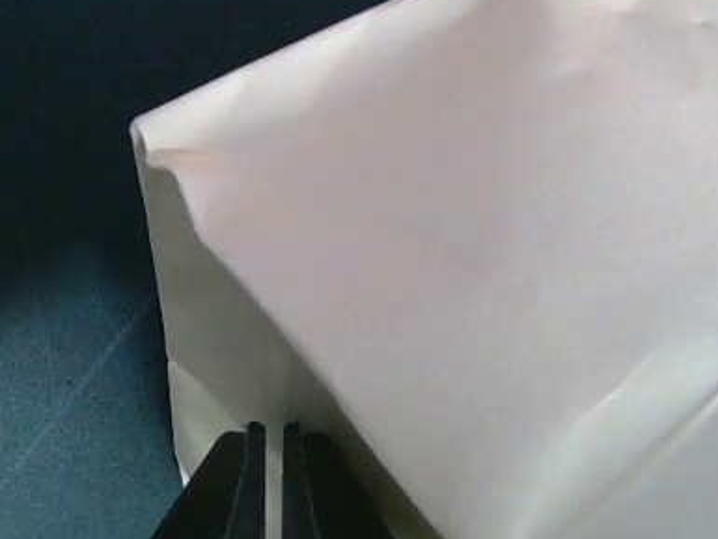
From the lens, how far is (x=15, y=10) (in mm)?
117

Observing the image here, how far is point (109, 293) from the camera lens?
139mm

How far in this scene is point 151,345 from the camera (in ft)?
0.484

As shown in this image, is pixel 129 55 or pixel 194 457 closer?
pixel 129 55

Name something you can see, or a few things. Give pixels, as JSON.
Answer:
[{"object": "crumpled brown paper bag", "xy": [511, 232]}]

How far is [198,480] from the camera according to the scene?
0.249 feet

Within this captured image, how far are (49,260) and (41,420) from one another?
0.031m

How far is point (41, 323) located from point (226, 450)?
2.62 inches

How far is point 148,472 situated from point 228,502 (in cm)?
9.0

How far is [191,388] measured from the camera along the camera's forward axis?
0.477 feet

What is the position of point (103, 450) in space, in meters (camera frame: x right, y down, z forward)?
(-0.052, 0.037, 0.146)

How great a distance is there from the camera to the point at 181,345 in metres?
0.142

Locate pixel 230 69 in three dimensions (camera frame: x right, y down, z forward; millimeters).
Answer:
(-26, -41, 145)

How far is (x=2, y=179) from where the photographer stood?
122mm

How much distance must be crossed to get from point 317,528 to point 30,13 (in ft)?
0.328

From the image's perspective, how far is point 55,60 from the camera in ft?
0.404
